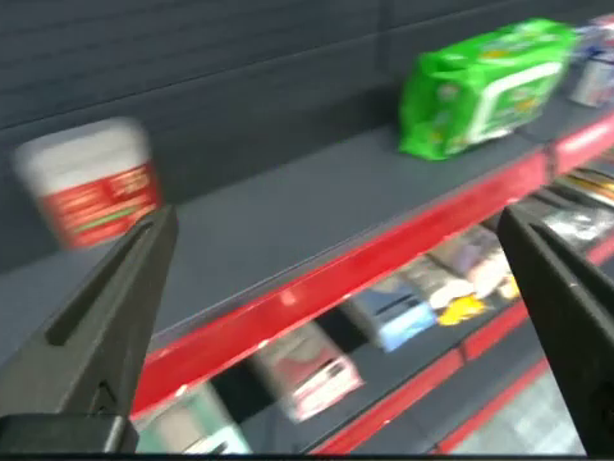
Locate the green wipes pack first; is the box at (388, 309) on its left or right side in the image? left
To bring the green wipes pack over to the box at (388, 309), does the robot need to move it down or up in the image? down
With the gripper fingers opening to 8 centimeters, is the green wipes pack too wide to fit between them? yes
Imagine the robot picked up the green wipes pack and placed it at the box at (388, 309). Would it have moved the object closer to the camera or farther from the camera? farther
